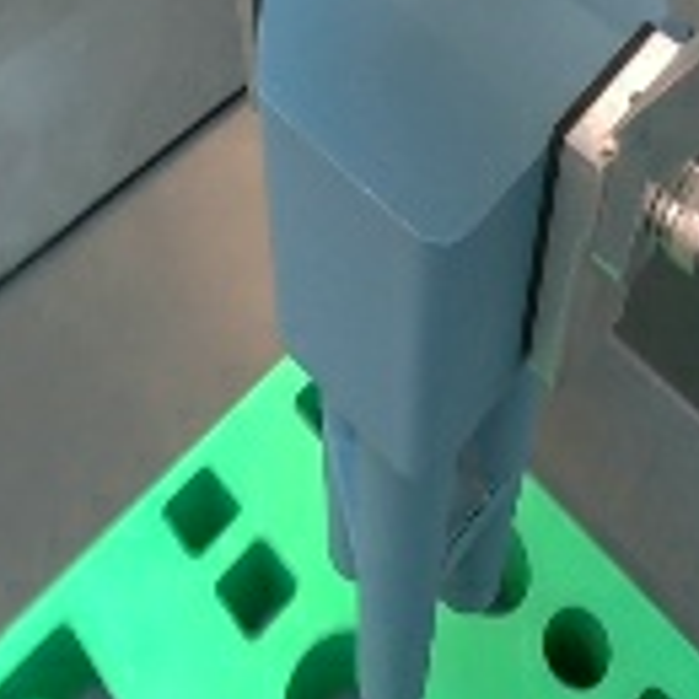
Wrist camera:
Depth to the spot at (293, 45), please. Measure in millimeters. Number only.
127
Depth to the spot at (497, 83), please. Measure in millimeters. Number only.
120
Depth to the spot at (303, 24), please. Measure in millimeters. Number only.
129
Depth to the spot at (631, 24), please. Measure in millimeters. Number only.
125
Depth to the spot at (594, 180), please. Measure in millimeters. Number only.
111
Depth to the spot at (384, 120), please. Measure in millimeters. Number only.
118
